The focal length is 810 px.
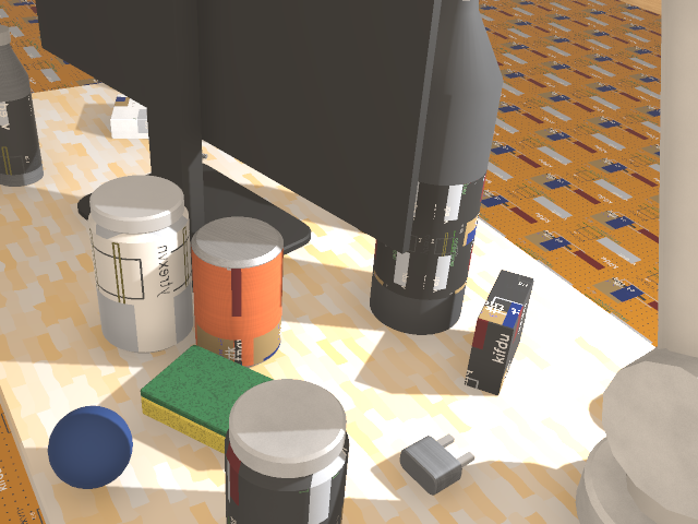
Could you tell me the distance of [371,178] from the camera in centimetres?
64.3

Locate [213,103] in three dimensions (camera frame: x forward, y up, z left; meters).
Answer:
(0.761, 0.149, 0.127)

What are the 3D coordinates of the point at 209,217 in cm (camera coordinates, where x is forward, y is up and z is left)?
(86.8, 4.7, 14.9)

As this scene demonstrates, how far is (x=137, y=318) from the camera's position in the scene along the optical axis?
26.23 inches

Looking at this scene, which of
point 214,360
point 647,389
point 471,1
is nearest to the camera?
point 647,389

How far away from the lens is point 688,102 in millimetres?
430

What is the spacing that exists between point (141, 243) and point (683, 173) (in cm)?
39.1

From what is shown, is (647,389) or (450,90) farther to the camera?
(450,90)

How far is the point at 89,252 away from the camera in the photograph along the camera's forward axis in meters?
0.81

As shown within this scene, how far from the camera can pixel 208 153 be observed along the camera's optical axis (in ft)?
3.33

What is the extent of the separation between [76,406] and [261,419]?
0.860 feet

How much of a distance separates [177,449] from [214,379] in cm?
6.1

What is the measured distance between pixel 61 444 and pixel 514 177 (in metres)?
2.10

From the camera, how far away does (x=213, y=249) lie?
2.088 feet

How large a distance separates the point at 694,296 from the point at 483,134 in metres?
0.24

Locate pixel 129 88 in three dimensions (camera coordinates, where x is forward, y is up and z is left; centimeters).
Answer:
(86.1, 18.4, 23.4)

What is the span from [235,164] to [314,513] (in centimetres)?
62.4

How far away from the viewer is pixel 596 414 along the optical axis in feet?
2.20

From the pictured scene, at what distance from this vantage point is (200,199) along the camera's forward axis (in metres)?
0.83

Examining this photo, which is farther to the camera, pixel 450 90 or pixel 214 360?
pixel 214 360

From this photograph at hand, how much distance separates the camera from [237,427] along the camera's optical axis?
43.1 cm

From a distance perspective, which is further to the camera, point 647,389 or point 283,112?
point 283,112

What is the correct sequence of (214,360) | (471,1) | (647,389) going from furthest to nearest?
(214,360) → (471,1) → (647,389)
